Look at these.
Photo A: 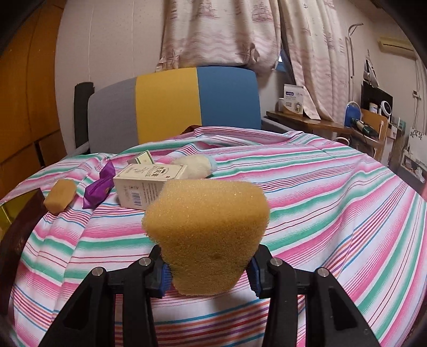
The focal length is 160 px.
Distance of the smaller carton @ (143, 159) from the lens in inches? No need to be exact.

approximately 11 in

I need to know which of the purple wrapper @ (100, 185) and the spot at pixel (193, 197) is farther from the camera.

the purple wrapper @ (100, 185)

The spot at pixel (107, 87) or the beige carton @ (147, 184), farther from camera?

the spot at pixel (107, 87)

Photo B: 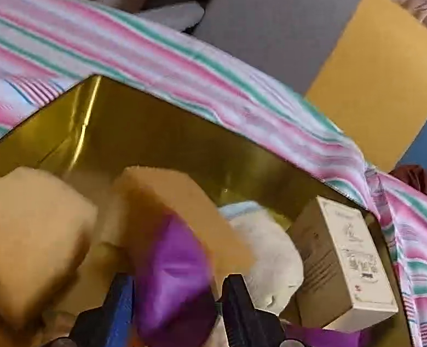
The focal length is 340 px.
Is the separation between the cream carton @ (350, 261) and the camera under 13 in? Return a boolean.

true

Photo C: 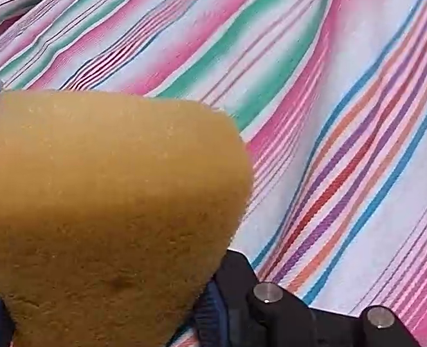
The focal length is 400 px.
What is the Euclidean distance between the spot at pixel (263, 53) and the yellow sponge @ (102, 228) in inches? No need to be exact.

approximately 5 in

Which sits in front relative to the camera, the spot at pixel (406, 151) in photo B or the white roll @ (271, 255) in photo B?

the white roll @ (271, 255) in photo B

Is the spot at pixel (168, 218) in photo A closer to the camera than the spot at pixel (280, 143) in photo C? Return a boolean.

true

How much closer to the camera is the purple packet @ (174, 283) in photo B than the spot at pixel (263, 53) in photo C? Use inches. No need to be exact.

3 in

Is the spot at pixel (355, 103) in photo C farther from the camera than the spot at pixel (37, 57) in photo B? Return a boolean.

false

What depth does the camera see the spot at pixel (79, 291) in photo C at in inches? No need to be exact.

approximately 3 in

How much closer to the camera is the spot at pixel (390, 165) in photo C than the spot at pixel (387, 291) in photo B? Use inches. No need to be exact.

3 in

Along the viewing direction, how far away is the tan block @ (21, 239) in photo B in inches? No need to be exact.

approximately 5 in

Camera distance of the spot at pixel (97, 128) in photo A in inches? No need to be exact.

approximately 32 in

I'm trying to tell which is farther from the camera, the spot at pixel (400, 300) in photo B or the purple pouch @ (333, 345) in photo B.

the spot at pixel (400, 300) in photo B

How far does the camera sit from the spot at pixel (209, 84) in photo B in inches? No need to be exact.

approximately 17 in

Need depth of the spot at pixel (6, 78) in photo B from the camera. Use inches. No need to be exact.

approximately 10 in

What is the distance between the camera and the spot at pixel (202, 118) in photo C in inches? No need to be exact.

approximately 3 in

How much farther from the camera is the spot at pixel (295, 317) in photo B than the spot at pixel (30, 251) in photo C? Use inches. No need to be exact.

6 in

